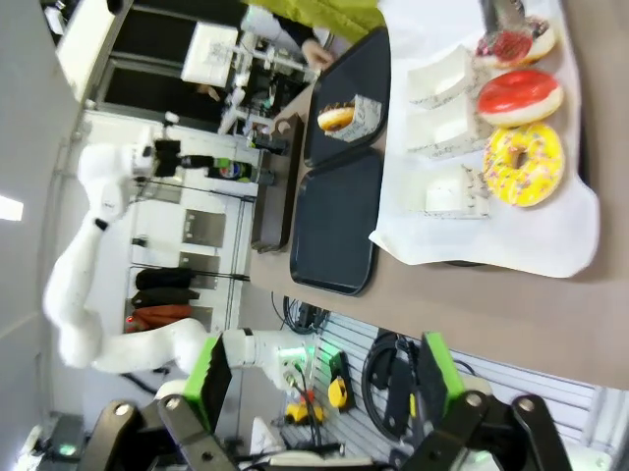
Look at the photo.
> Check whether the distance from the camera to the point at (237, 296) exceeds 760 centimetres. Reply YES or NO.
NO
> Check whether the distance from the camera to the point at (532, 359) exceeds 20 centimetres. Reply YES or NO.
YES
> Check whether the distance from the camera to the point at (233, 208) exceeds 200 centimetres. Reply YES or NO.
YES
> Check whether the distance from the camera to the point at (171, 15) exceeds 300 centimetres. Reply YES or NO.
YES
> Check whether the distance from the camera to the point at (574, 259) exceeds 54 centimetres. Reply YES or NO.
NO
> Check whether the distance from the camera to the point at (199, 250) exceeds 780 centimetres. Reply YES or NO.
NO
